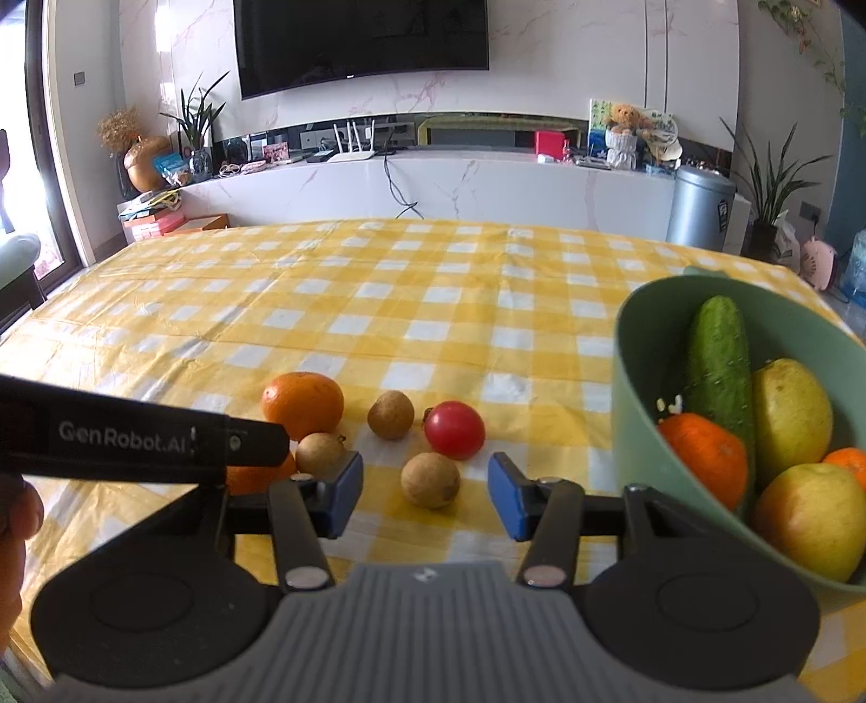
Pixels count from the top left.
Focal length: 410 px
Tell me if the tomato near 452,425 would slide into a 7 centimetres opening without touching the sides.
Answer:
Yes
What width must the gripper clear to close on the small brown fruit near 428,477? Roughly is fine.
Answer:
Looks like 3 centimetres.
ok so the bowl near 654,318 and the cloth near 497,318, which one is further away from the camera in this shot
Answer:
Looks like the cloth.
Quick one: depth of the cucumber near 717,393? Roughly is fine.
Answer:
The depth is 15 centimetres.
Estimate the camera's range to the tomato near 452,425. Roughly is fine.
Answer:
Depth: 20 centimetres.
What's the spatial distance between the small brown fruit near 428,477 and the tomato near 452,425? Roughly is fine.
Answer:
I'd say 4 centimetres.
